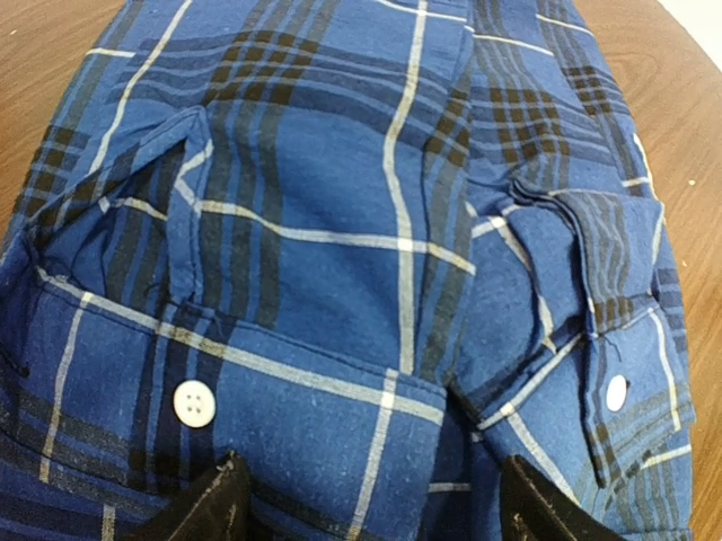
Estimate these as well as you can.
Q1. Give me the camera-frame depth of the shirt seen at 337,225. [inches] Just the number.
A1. 4.0

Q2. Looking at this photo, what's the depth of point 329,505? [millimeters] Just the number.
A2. 84

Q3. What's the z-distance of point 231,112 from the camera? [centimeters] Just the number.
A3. 10.8

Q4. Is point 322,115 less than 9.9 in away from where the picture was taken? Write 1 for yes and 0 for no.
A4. 1

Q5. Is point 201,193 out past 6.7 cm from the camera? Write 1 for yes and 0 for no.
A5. 1

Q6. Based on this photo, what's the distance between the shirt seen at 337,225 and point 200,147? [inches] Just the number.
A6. 2.0

